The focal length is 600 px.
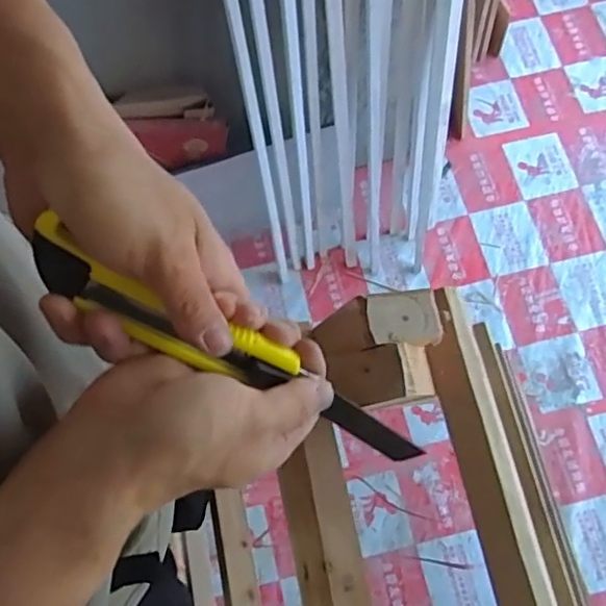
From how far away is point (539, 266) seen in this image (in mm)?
2010

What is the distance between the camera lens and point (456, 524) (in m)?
1.758

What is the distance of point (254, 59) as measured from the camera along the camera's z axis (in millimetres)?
1363

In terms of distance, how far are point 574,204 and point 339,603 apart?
2008 millimetres

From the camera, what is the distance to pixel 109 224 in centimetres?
24.7

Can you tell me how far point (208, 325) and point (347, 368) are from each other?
0.337 ft

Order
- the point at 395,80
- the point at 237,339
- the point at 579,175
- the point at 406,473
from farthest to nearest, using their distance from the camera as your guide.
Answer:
the point at 579,175 → the point at 406,473 → the point at 395,80 → the point at 237,339

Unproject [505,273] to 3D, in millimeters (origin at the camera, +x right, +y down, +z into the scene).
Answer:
(683, -100, 2023)

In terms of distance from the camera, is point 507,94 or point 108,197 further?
point 507,94

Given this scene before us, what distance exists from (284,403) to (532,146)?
210.8cm

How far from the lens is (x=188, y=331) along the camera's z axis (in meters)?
0.274

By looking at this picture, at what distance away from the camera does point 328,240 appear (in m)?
2.092

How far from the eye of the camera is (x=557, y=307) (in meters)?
1.970

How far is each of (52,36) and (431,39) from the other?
136.0cm

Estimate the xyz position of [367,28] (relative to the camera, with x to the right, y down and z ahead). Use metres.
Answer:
(0.152, -0.652, 1.425)

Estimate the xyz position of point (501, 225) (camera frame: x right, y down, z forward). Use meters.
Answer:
(0.682, -0.267, 2.063)

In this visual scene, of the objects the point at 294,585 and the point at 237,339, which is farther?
the point at 294,585

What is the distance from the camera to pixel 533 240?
6.697ft

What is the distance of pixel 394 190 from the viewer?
6.798ft

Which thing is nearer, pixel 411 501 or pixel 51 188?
pixel 51 188

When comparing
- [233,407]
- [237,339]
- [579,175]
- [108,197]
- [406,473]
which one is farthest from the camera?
[579,175]

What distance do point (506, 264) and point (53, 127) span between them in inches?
76.82

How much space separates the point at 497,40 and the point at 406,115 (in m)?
0.846
